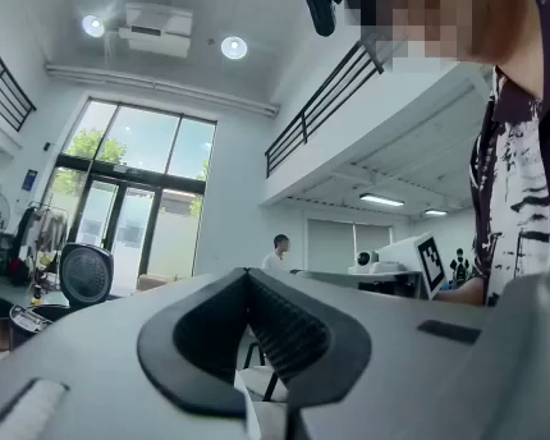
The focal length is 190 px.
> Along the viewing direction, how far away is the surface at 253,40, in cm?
316.2 cm
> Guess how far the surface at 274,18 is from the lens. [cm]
269.2 cm
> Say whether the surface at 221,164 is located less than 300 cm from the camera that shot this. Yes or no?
no
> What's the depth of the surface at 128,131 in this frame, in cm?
330.2 cm
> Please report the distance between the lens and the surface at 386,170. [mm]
2849 mm
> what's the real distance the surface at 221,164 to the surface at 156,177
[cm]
143.2 cm
